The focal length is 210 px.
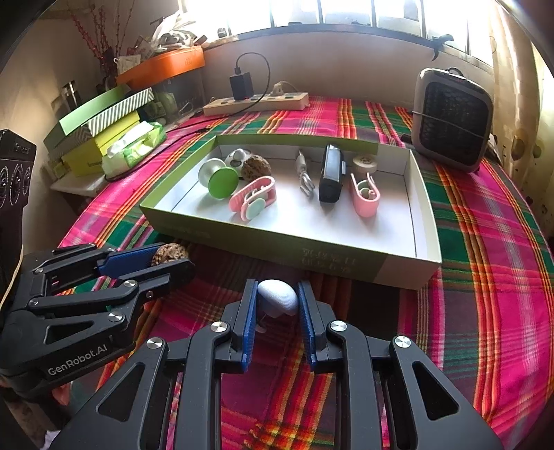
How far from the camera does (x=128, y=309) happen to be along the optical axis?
78mm

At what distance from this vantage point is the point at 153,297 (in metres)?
0.10

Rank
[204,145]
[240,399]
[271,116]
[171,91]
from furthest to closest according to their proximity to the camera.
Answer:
[171,91] > [271,116] > [204,145] > [240,399]

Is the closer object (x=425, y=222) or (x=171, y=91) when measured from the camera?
(x=425, y=222)

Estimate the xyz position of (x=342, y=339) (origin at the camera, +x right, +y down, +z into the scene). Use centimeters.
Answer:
(2.6, 4.1, 7.0)

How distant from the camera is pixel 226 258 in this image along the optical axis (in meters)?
0.17

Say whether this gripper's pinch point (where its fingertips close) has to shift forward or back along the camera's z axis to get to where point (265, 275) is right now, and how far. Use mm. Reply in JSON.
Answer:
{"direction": "forward", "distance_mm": 21}

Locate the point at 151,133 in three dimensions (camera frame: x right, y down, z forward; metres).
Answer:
(-0.247, -0.195, 0.343)

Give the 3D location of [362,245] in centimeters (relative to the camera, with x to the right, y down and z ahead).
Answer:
(6.8, 1.1, 15.5)

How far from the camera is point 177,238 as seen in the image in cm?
18.6

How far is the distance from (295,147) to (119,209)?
25.1 cm

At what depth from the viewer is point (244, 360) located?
0.218 feet

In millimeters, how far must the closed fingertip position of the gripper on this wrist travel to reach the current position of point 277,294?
24

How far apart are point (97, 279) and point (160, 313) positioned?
0.10m

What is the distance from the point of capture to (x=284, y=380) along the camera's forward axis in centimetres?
10.1

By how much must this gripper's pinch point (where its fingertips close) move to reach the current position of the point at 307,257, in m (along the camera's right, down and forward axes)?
(0.019, -0.020, 0.004)

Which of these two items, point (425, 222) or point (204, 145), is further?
point (204, 145)

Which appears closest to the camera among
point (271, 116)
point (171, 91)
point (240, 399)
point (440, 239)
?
point (240, 399)

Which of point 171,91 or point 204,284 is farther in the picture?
point 171,91

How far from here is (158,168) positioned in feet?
0.98

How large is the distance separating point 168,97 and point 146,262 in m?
0.55

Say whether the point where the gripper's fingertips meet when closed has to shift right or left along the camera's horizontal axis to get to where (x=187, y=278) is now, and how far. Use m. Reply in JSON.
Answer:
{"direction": "left", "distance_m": 0.058}

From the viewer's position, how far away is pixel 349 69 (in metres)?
0.41

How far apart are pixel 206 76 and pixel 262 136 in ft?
1.75

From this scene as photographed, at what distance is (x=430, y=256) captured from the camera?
0.371 ft

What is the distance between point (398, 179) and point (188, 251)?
8.82 inches

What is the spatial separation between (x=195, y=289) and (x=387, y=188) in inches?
7.89
